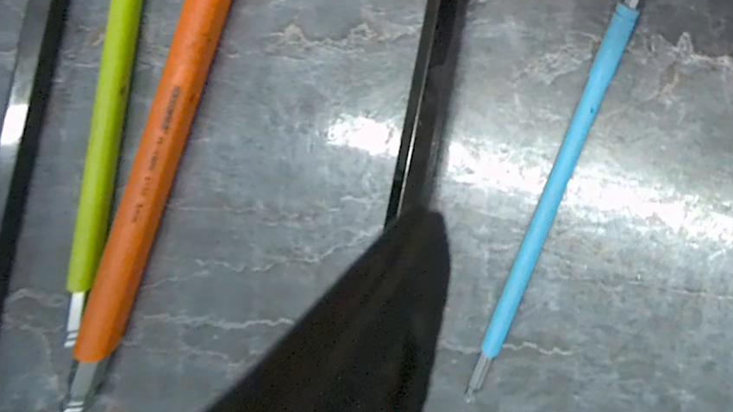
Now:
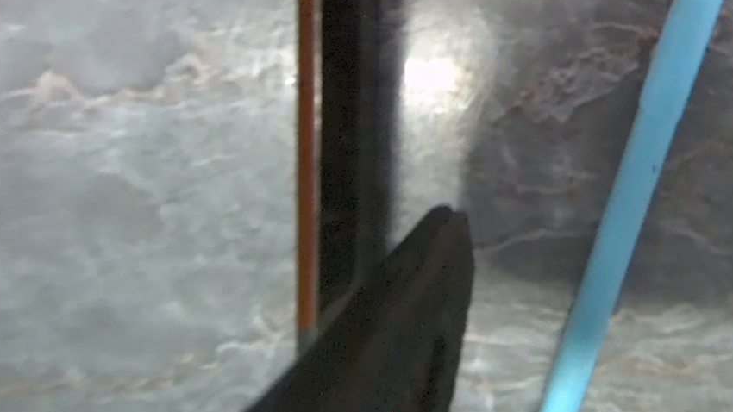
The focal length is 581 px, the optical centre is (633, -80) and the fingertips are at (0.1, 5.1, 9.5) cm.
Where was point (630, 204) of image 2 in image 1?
[577, 135]
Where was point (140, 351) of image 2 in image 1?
[299, 195]
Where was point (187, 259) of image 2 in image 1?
[337, 141]
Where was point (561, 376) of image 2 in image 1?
[529, 241]
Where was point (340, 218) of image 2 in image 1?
[425, 126]
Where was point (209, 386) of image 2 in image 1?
[331, 223]
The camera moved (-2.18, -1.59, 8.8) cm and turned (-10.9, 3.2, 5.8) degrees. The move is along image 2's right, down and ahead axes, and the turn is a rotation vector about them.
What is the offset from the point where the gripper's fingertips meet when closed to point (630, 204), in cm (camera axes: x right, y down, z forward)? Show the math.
Same point in image 1: (577, 135)
Lens distortion: small
Without the rotation = (577, 135) rotated by (10.9, -3.2, -5.8) degrees = (563, 23)
Shift in y = 23 - 204 = -181 px
Pixels from centre = 23 - (-80) = 103 px
Depth = (focal length × move down - pixels from centre × move ahead) / shift = (581 × (-1.59) - 103 × 8.8) / (-181) = (-923.79 - 906.4) / (-181) = -1830.19 / (-181) = 10.1 cm
Right of the camera ≈ -0.1 cm
Down from the camera ≈ 4.6 cm
Offset = (right, down, depth) - fingertips = (-0.1, 4.6, 10.1) - (0.1, 5.1, 9.5) = (-0.2, -0.5, 0.6) cm
Would closing now pinch that exact spot? maybe
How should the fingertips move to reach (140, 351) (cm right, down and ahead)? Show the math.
Same point in image 1: (299, 195)
Lens distortion: small
Without the rotation = (299, 195) rotated by (10.9, -3.2, -5.8) degrees = (304, 108)
Shift in y = 108 - 351 = -243 px
Pixels from centre = 108 - (-80) = 188 px
Depth = (focal length × move down - pixels from centre × move ahead) / shift = (581 × (-1.59) - 188 × 8.8) / (-243) = (-923.79 - 1654.4) / (-243) = -2578.19 / (-243) = 10.6 cm
Right of the camera ≈ -9.0 cm
Down from the camera ≈ 7.4 cm
Offset = (right, down, depth) - fingertips = (-9.0, 7.4, 10.6) - (0.1, 5.1, 9.5) = (-9.1, 2.3, 1.1) cm
Would closing now pinch that exact spot? no
